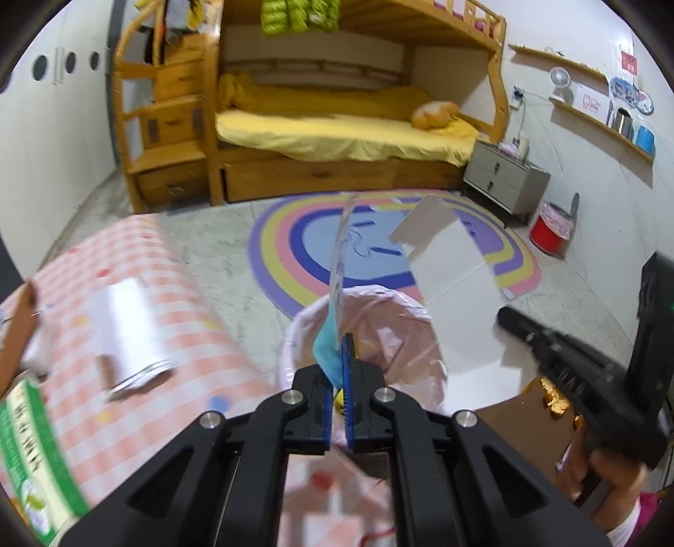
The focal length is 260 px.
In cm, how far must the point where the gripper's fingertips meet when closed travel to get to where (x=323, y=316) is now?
29.6

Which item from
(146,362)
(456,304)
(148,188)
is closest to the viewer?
(146,362)

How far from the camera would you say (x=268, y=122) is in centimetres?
104.8

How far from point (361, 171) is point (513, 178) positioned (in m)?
0.92

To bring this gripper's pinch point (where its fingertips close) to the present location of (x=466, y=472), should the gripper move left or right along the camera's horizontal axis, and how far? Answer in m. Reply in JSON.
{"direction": "right", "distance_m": 0.033}

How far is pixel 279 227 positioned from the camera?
105.2cm

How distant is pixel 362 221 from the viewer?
115.2 centimetres

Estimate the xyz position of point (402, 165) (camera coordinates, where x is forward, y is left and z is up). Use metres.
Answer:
(1.351, -0.380, 0.688)

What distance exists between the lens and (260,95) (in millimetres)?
1600

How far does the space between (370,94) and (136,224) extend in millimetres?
2555

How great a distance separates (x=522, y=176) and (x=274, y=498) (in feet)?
5.48

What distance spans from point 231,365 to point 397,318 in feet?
1.08

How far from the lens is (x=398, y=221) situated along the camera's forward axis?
3.909ft

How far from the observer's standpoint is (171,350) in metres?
0.17

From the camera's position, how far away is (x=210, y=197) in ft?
3.97

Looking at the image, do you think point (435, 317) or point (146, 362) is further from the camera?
point (435, 317)

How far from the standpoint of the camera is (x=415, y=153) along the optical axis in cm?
130.5

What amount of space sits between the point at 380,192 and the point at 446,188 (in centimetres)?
55.3

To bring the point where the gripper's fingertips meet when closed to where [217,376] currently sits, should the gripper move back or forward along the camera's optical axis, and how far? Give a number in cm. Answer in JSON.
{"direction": "forward", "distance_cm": 3.9}

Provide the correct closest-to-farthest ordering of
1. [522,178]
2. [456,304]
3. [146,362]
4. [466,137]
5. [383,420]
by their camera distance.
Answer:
[383,420]
[146,362]
[456,304]
[522,178]
[466,137]

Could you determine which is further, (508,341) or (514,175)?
(514,175)

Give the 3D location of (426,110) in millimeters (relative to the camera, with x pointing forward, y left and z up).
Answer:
(1578, -697, 1338)

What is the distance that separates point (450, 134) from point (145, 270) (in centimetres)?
202.7

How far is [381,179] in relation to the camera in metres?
1.38

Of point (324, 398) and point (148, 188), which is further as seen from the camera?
point (148, 188)

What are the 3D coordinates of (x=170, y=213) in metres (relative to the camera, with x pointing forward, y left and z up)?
(1.085, 0.836, 0.359)

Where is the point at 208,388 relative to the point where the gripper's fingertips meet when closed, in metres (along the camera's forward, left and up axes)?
(0.026, 0.090, -0.038)
